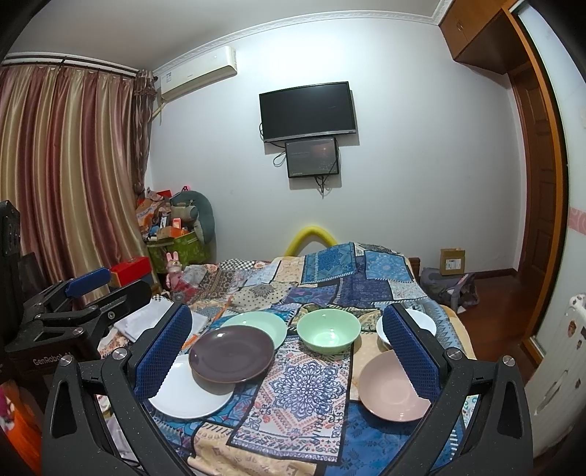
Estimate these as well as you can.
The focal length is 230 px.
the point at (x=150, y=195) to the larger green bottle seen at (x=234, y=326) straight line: not in this picture
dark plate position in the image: (x=232, y=354)
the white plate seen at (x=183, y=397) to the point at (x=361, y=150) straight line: 1775 mm
